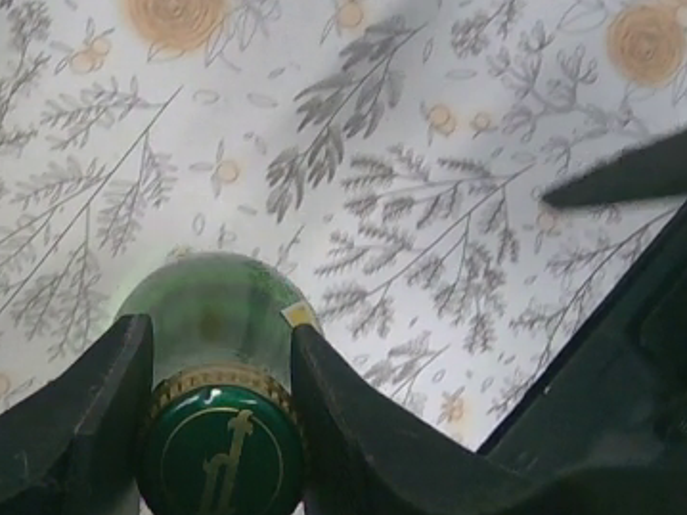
Give the depth of the spot at <372, 242> relative to the camera.
1) 64.0 cm 2) 33.9 cm 3) 18.0 cm
2)
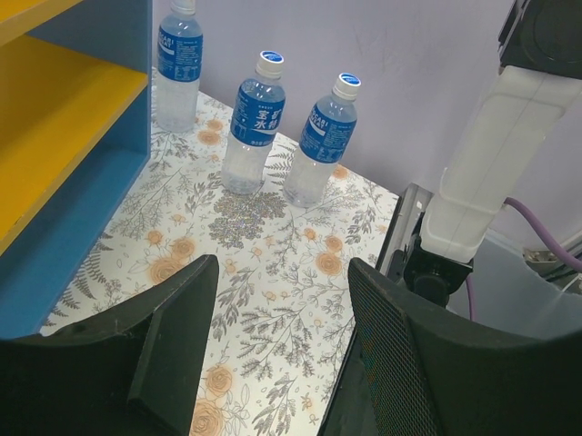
Give the depth of the spot at <554, 78> relative to the camera.
1) 106.5 cm 2) 24.3 cm 3) 50.9 cm
2)
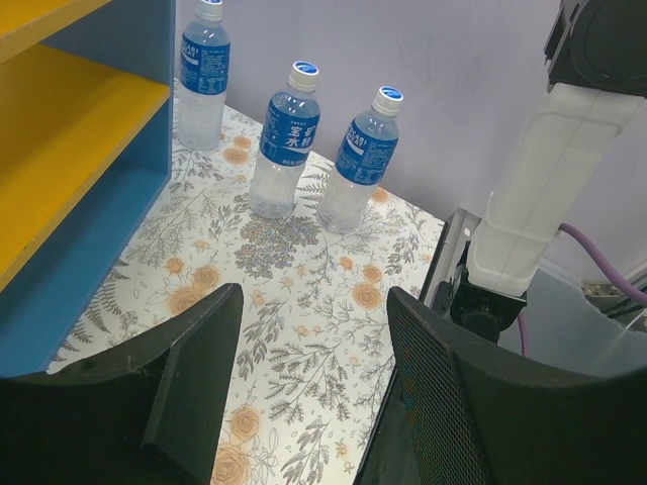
Give the depth of the spot at <380, 320> relative to the camera.
1) 49.5 cm 2) 23.8 cm 3) 103.0 cm 4) 214.4 cm
1)
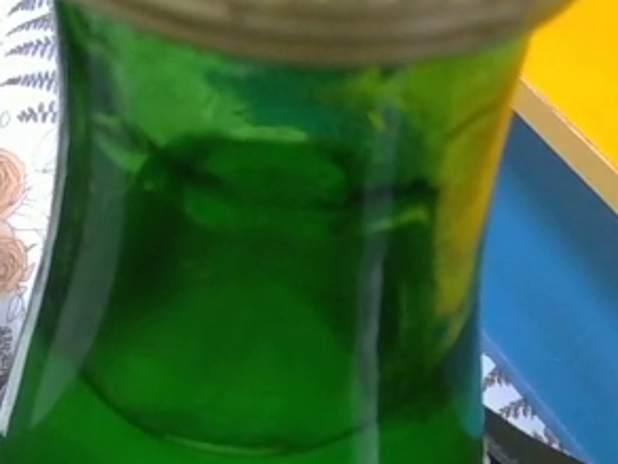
Give the depth of the spot at <424, 350> relative to the camera.
1) 19.4 cm 2) 11.8 cm 3) 7.2 cm 4) 31.8 cm
3)
